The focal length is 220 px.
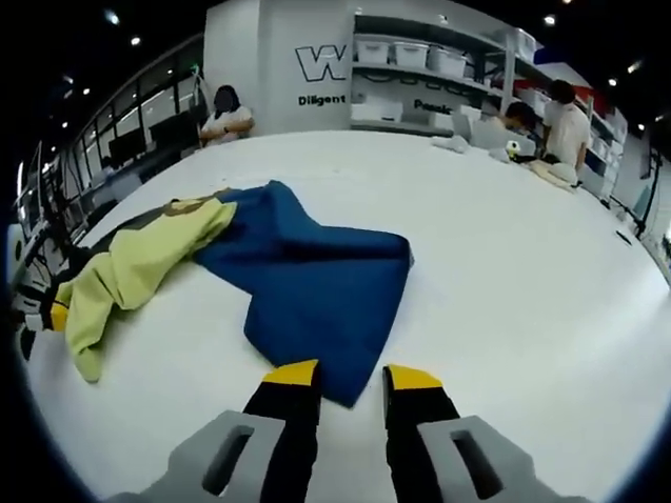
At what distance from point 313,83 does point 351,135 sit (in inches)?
74.09

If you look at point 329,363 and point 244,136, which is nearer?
point 329,363

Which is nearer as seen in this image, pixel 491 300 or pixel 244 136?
pixel 491 300

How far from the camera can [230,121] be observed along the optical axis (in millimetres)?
1674

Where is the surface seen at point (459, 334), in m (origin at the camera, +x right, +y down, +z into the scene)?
(0.086, 0.057, 0.130)

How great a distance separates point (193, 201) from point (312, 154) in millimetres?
309

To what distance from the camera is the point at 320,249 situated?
176 mm

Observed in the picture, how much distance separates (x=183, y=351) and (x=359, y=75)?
8.652 feet

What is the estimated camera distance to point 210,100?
1.664 m

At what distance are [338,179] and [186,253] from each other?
0.255 meters

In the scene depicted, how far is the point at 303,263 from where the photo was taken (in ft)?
0.561

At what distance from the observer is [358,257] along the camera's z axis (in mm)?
174

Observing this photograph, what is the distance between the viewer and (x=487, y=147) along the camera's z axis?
0.780 m

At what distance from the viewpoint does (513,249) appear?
7.96 inches

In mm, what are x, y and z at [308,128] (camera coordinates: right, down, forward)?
(-329, -1407, 2265)

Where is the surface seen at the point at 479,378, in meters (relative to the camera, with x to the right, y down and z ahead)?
(0.091, 0.080, 0.102)

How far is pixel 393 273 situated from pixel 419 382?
0.077 m

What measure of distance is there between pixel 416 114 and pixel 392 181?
237.5cm

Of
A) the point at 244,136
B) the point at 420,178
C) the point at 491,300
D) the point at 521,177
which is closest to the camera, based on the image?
the point at 491,300

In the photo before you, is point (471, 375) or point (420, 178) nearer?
point (471, 375)

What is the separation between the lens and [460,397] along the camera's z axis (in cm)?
9.5

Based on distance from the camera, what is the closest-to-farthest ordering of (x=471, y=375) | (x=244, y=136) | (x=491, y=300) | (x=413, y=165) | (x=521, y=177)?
(x=471, y=375) → (x=491, y=300) → (x=413, y=165) → (x=521, y=177) → (x=244, y=136)

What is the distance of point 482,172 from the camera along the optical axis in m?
0.455
